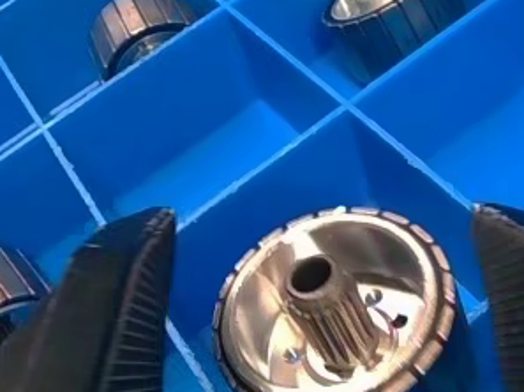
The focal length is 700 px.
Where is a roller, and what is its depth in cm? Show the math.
Pixel: (334, 316)
Opposite edges: (228, 379), (463, 317)
Apparent span = √((463 - 228)² + (379 - 317)²) = 243 px
Physical span ≈ 3.7 cm
Depth = focal length · physical span / apparent span = 700 · 3.7 / 243 = 10.7 cm
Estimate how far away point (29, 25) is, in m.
0.193
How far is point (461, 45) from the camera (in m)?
0.156
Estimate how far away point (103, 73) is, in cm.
19.1
